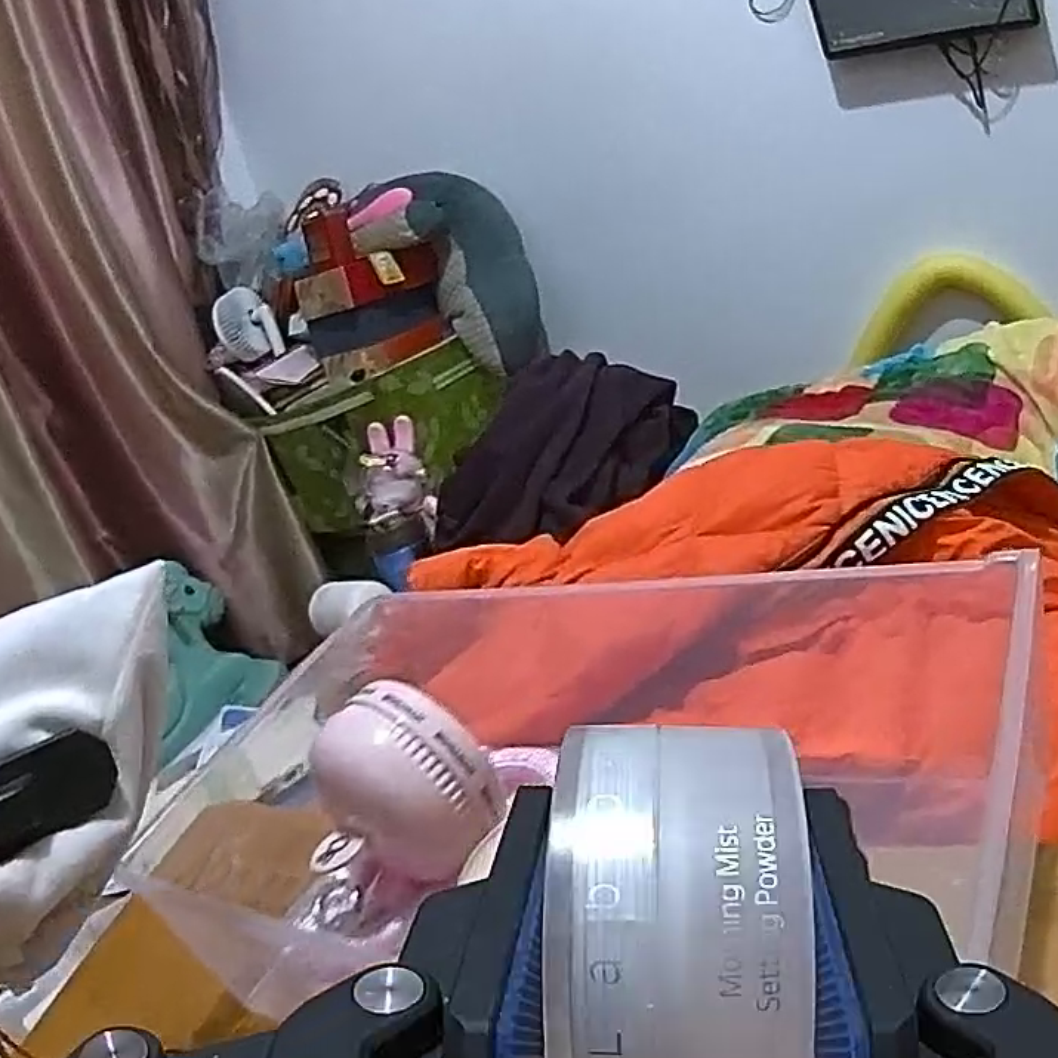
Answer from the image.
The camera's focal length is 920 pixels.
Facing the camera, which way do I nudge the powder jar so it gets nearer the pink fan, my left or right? Right.
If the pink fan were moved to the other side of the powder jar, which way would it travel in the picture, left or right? Right.
